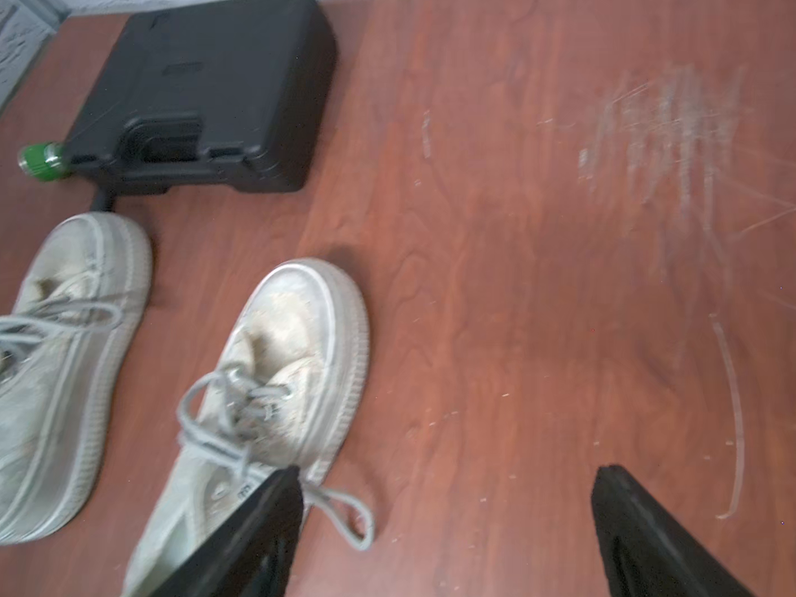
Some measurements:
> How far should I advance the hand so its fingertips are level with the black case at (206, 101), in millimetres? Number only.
289
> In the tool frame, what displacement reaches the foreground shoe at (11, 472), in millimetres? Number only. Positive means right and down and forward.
[-303, 143, 112]
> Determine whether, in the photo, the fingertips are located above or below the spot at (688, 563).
above
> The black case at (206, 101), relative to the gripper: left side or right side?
left
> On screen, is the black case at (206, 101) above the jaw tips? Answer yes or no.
yes
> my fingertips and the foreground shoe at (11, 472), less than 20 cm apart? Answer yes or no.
no
